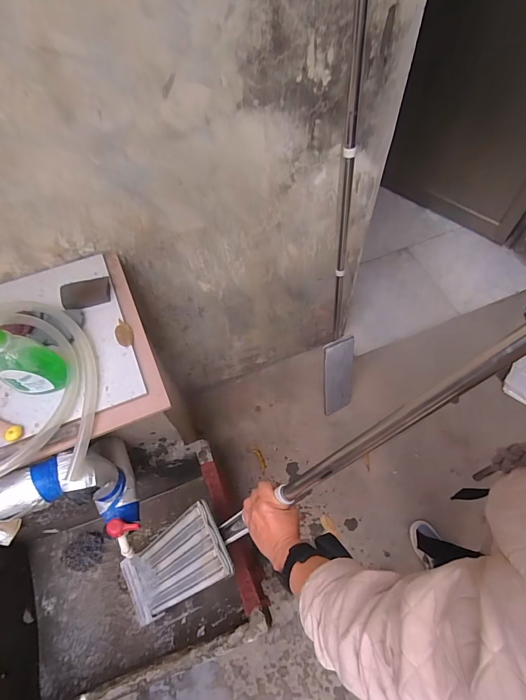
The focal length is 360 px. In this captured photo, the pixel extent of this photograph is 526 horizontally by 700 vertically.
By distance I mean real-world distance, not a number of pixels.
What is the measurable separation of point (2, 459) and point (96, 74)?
0.586m

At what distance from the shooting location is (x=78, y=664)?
76.5 centimetres

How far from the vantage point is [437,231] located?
180.1 cm

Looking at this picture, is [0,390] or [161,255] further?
[161,255]

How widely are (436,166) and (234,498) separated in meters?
1.655

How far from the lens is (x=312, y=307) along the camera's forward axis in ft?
4.132

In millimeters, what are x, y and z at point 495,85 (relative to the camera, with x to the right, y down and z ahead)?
(852, -927, 1495)

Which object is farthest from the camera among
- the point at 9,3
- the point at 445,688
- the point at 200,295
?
the point at 200,295

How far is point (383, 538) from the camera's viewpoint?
107.8 centimetres

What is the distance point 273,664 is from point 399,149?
1989 mm

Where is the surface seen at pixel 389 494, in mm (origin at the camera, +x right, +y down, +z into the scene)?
(450, 522, 1190)

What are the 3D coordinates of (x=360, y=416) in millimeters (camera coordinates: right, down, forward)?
(392, 285, 1416)

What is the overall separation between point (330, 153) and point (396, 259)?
3.136 ft

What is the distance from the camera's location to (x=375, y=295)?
1.579 meters

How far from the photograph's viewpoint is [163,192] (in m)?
0.782

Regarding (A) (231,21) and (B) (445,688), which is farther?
(A) (231,21)

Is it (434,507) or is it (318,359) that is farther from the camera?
(318,359)

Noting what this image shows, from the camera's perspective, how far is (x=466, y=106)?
1.571m

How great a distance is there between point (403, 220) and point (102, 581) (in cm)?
186.4

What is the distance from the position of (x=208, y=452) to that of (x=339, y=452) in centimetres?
48.5

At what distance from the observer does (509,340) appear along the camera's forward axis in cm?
33.0

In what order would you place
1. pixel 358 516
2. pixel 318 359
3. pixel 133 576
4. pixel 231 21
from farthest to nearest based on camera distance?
1. pixel 318 359
2. pixel 358 516
3. pixel 133 576
4. pixel 231 21

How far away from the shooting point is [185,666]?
612mm
